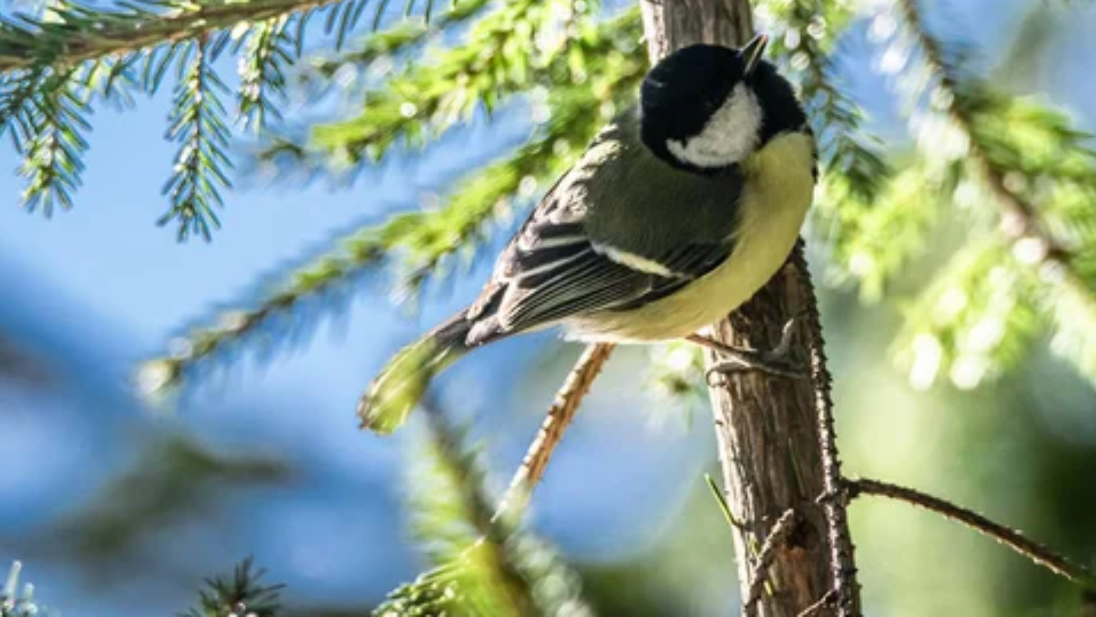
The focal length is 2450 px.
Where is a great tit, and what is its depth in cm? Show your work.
Position in the image: (643, 223)
Endpoints: (363, 425), (799, 104)
Size in the image = √((799 - 363)² + (425 - 104)²) = 541 px
Actual size ≈ 13.0 cm
Depth = focal length · actual size / size in the image = 2450 · 13.0 / 541 = 58.9 cm
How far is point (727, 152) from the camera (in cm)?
60.3
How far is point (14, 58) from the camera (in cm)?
48.4
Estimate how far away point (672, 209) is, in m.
0.601
